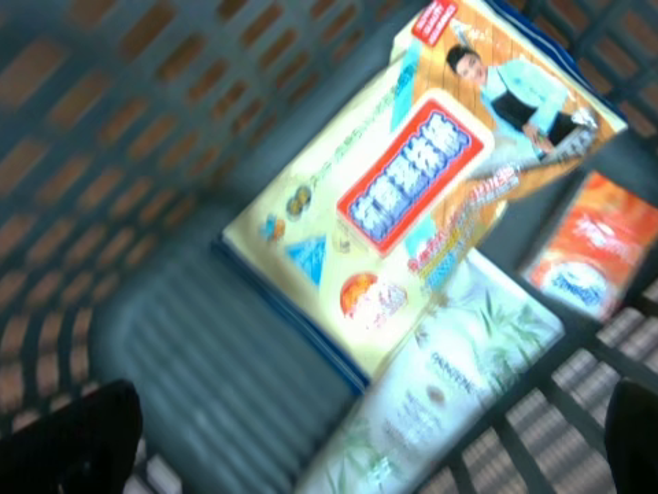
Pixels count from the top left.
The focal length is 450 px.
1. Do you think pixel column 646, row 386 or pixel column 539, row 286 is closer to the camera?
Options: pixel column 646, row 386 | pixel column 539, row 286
pixel column 646, row 386
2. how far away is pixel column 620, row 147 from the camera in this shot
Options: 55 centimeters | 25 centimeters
25 centimeters
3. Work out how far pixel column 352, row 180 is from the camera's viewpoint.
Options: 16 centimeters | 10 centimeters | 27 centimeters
27 centimeters
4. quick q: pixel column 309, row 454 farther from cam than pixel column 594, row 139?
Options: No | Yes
Yes
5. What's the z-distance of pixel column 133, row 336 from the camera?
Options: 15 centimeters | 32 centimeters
32 centimeters
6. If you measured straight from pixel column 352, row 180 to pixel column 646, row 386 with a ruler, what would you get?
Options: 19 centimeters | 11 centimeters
19 centimeters
